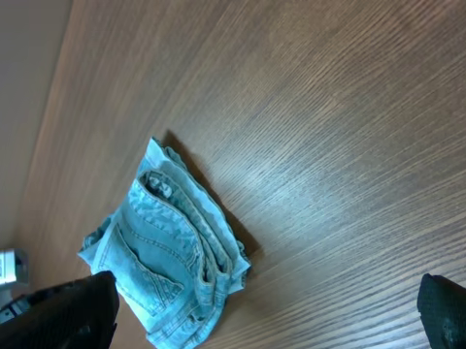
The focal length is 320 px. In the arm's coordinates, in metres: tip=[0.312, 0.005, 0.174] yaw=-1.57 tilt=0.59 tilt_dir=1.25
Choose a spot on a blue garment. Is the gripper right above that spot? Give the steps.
Blue garment: pixel (164, 242)
Going straight down, the gripper lands at: (403, 170)
Error right in the picture: about -0.252 m
Error up in the picture: about -0.116 m
Picture right, in the arm's axes = (cos(yaw), sin(yaw)) = (cos(-1.57), sin(-1.57)) = (0.001, -1.000)
Picture up, in the arm's axes = (-sin(yaw), cos(yaw)) = (1.000, 0.001)
Move = error right * picture right + error up * picture up = -0.252 * (0.001, -1.000) + (-0.116) * (1.000, 0.001) = (-0.116, 0.252) m
Goal = tip + move = (0.312, 0.005) + (-0.116, 0.252) = (0.196, 0.257) m
Length of the move = sqrt((-0.116)^2 + 0.252^2) = 0.277 m
Lined up (within 0.02 m)? 0.277 >= 0.02, so no
